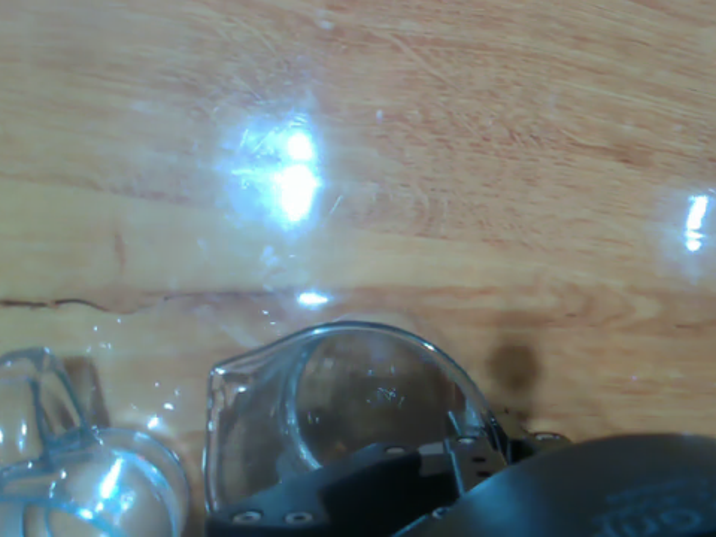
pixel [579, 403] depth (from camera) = 35.2 centimeters
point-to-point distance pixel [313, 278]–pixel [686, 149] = 21.1 centimeters
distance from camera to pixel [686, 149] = 36.1 centimeters
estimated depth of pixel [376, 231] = 34.1 centimeters
